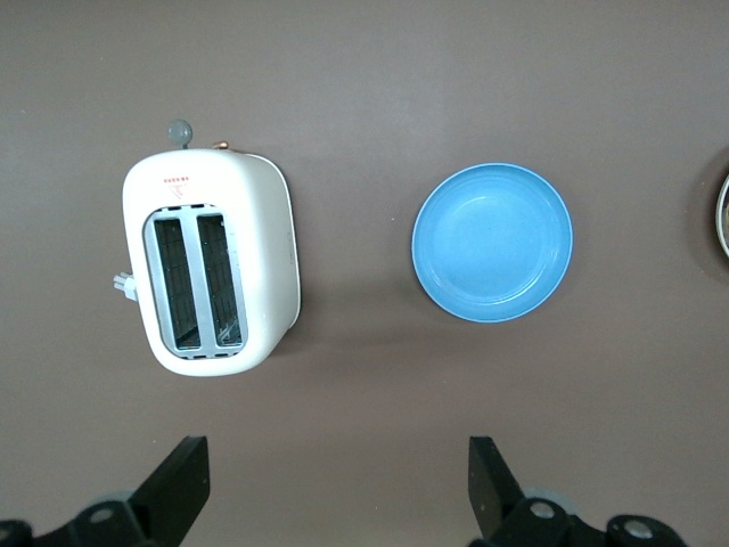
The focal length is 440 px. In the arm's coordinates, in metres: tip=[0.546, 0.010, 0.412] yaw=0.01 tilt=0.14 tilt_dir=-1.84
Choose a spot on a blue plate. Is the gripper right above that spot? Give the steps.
Blue plate: pixel (492, 234)
Going straight down, the gripper lands at: (372, 254)
Offset right in the image: about 0.152 m
Offset up in the image: about 0.024 m
Image right, in the arm's axes = (cos(yaw), sin(yaw)) = (cos(0.01), sin(0.01)) = (1.000, 0.010)
Image up, in the arm's axes = (-sin(yaw), cos(yaw)) = (-0.010, 1.000)
Move = offset right * image right + offset up * image up = 0.152 * (1.000, 0.010) + 0.024 * (-0.010, 1.000) = (0.152, 0.026) m
Target = tip + move = (0.546, 0.010) + (0.152, 0.026) = (0.698, 0.036) m
Distance to move = sqrt(0.152^2 + 0.026^2) = 0.154 m
Lined up (within 0.02 m)? 0.154 >= 0.02, so no
